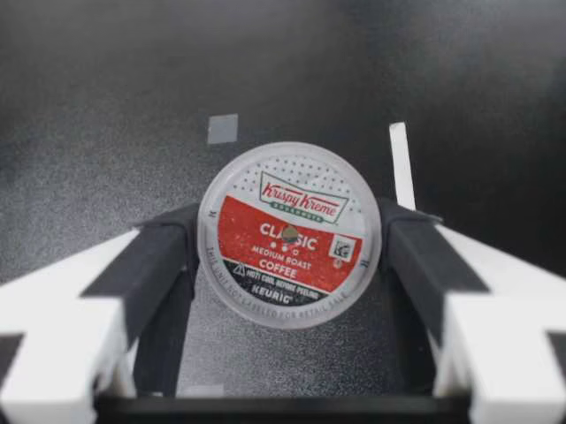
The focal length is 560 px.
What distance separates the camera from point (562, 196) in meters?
0.29

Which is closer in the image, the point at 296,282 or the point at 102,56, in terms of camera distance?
the point at 296,282

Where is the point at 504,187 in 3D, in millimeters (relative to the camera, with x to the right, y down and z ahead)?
(119, -17, 298)

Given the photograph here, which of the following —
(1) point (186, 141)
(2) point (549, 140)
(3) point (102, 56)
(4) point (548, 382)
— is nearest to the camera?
(4) point (548, 382)

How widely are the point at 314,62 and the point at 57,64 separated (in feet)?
0.61

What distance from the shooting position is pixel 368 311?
28.2 centimetres

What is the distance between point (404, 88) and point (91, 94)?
208 millimetres

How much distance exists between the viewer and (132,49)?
39.5 centimetres

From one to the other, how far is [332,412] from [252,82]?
12.56 inches

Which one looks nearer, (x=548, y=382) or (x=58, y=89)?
(x=548, y=382)

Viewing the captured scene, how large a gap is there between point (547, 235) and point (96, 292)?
262 mm

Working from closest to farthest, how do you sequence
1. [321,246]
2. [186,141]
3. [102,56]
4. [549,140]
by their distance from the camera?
[321,246], [549,140], [186,141], [102,56]

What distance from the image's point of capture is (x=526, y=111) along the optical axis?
0.32 meters

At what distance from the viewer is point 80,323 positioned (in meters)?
0.07

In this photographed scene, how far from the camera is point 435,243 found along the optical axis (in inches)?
3.57

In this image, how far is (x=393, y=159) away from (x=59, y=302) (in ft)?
0.87

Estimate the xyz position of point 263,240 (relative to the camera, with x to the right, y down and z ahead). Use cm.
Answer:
(-0.4, 0.4, 11.7)

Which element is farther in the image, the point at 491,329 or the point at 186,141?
the point at 186,141

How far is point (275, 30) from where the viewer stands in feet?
1.25

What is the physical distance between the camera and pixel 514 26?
34.8 cm

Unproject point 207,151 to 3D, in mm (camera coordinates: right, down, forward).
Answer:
(-44, -42, 341)

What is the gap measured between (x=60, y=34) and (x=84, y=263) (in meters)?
0.39

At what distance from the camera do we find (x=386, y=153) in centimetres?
31.9
